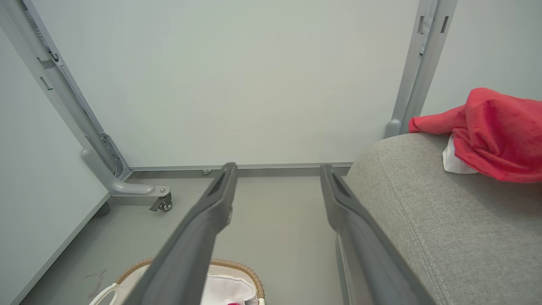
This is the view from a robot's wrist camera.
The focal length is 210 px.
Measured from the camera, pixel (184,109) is 25.7 in away.
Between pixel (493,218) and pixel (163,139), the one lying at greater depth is pixel (163,139).
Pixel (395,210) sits 10.3 in from the camera.
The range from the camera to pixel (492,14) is 17.4 in.
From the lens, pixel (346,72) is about 21.8 in away.
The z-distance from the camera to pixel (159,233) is 25.6 in.
